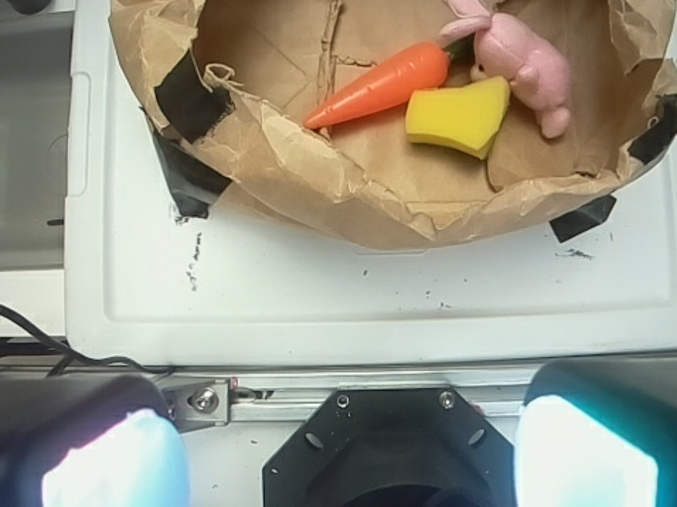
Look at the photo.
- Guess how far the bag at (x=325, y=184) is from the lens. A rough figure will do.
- 18 cm
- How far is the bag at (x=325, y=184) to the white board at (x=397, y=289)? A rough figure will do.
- 13 cm
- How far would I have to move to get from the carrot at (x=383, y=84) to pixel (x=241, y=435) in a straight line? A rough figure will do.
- 23 cm
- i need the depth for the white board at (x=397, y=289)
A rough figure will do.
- 29 cm
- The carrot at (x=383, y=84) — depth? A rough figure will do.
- 28 cm
